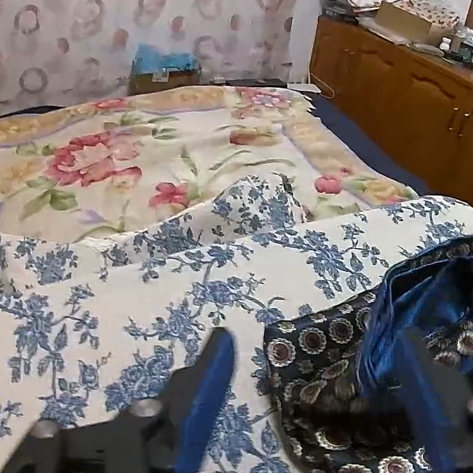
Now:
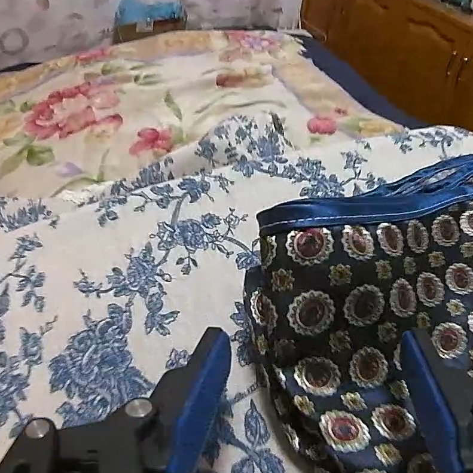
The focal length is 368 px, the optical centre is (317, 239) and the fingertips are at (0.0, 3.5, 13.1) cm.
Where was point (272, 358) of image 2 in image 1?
[283, 388]
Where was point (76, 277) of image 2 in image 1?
[125, 323]
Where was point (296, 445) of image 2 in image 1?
[300, 452]
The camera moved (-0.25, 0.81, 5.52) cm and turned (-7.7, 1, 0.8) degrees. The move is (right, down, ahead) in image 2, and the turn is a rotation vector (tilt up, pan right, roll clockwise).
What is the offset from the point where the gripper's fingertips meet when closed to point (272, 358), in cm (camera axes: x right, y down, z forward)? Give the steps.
Match in image 1: (283, 388)
Lens distortion: too large to triangulate
Depth ≈ 13.6 cm
Right of the camera ≈ -1.7 cm
Down from the camera ≈ 4.6 cm
From the fingertips = (right, down, depth) - fingertips = (-1.7, 4.6, 13.6) - (0.0, 3.5, 13.1) = (-1.7, 1.1, 0.5) cm
Between the fingers? maybe
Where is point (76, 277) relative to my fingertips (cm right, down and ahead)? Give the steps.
Match in image 1: (125, 323)
Lens distortion: too large to triangulate
Depth ≈ 16.3 cm
Right of the camera ≈ -12.7 cm
Down from the camera ≈ 2.0 cm
From the fingertips = (right, down, depth) - fingertips = (-12.7, 2.0, 16.3) - (0.0, 3.5, 13.1) = (-12.7, -1.5, 3.2) cm
Between the fingers? no
